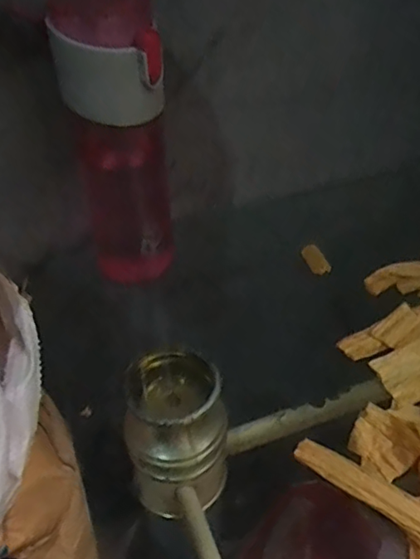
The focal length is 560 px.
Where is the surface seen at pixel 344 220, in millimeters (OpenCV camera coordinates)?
(154, -67, 638)

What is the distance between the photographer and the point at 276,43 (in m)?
0.50

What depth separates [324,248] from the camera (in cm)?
64.9

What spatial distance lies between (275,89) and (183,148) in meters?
0.11

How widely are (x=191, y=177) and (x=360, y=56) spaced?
203 mm

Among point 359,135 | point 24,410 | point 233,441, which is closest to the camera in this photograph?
point 24,410

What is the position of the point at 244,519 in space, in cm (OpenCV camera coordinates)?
(3.8, 26.4, 61.0)

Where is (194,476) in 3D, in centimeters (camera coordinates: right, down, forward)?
(-1.2, 15.4, 43.4)

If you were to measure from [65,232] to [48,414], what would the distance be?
16.1cm

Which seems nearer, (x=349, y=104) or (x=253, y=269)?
(x=349, y=104)

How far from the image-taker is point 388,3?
522mm

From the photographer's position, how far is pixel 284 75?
525mm

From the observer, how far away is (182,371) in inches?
17.35

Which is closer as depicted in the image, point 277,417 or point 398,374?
point 398,374

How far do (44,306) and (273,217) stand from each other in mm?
257

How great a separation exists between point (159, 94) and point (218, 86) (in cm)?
11.7

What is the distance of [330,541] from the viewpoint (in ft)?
1.81

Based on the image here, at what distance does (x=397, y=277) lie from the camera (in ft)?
1.56

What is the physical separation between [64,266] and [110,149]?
125mm

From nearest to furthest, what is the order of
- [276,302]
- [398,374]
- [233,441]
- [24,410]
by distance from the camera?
[24,410], [398,374], [233,441], [276,302]

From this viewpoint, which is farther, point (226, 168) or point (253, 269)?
point (253, 269)

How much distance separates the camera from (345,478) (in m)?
0.34

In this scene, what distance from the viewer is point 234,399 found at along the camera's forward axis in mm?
681
